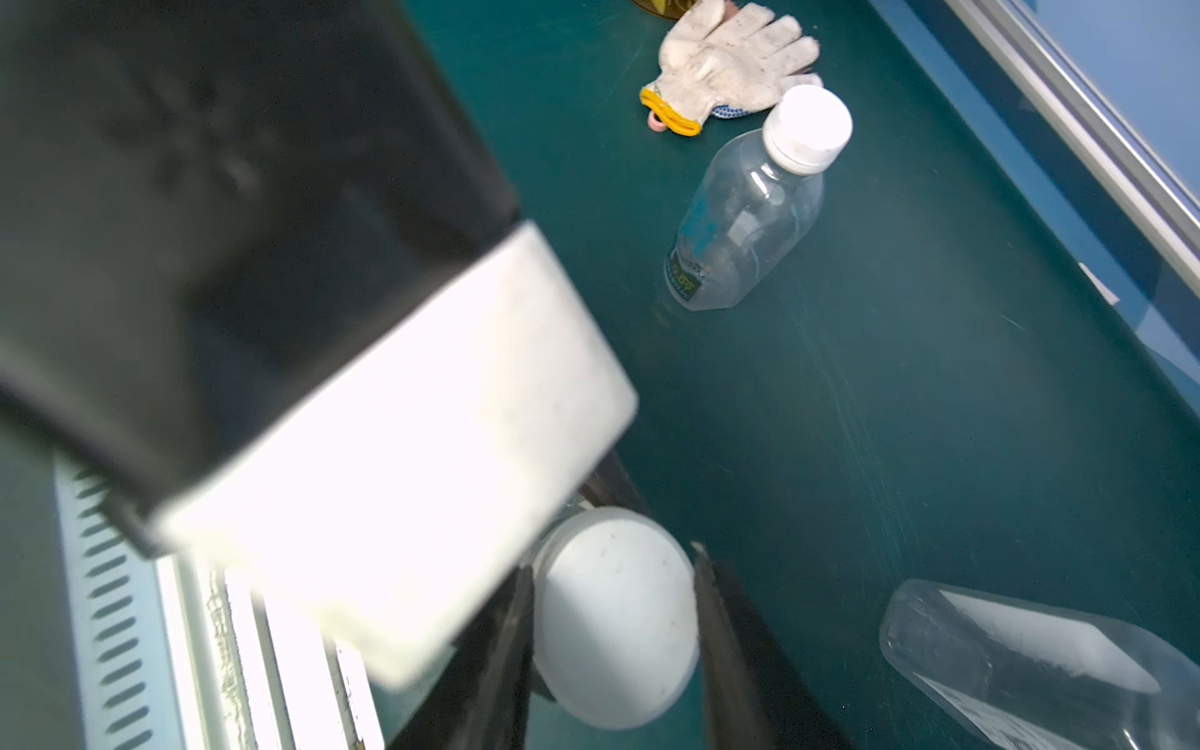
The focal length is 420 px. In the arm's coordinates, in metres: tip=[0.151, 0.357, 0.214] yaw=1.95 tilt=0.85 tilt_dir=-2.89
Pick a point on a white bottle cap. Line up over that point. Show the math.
White bottle cap: at (610, 610)
Spot straight below the gripper: (603, 591)
Gap right in the picture ≈ 0.001 m
Gap up in the picture ≈ -0.004 m
Picture right, in the arm's axes = (cos(yaw), sin(yaw)) = (cos(1.95), sin(1.95)) = (-0.370, 0.929)
Picture up, in the arm's axes = (-sin(yaw), cos(yaw)) = (-0.929, -0.370)
Move = gap right · picture right + gap up · picture up = 0.001 · (-0.370, 0.929) + (-0.004) · (-0.929, -0.370) = (0.003, 0.002) m
Goal = tip + move = (0.151, 0.357) + (0.003, 0.002) = (0.154, 0.359) m
Distance to move = √(0.003² + 0.002²) = 0.004 m
Lined up before moving (within 0.02 m)? 0.004 < 0.02, so yes
